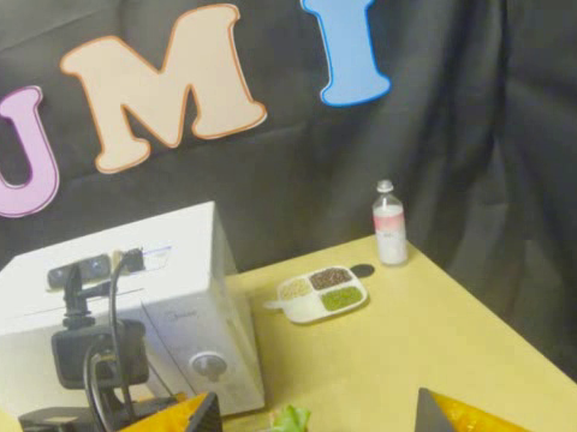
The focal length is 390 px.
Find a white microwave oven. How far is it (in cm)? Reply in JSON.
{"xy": [176, 298], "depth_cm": 38.0}
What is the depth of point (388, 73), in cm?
75.1
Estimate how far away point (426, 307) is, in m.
0.62
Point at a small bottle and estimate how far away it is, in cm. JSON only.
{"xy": [385, 210], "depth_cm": 71.6}
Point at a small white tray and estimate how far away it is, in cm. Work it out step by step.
Position in the image: (304, 310)
Endpoints: (269, 309), (361, 282)
Size in pixels = sqrt((361 - 269)^2 + (309 - 282)^2) = 96 px
Actual size: about 18.1 cm
Depth = focal length * actual size / size in pixels = 390 * 18.1 / 96 = 73.5 cm
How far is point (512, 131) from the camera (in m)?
0.82
